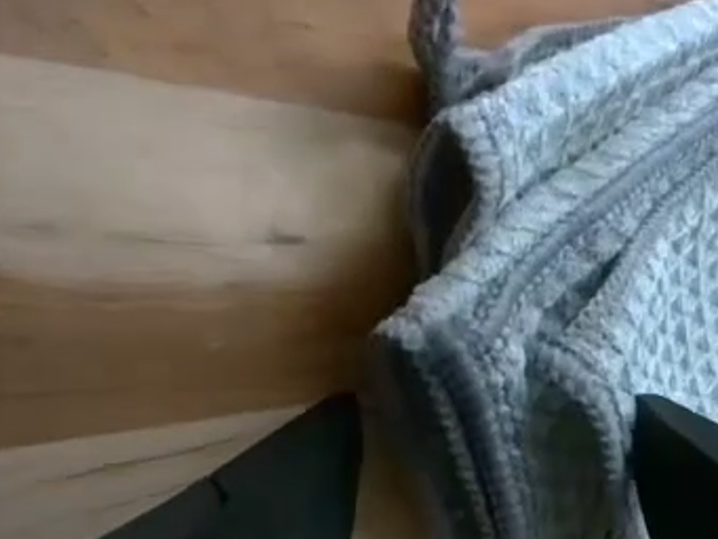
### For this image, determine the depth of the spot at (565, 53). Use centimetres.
approx. 11.3 centimetres

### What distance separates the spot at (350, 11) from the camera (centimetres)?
approx. 10.5 centimetres

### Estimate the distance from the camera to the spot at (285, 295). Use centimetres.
approx. 10.4 centimetres

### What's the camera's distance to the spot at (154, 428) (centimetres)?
approx. 9.5 centimetres

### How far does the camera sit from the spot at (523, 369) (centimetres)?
approx. 10.2 centimetres

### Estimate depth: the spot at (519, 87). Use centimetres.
approx. 10.6 centimetres

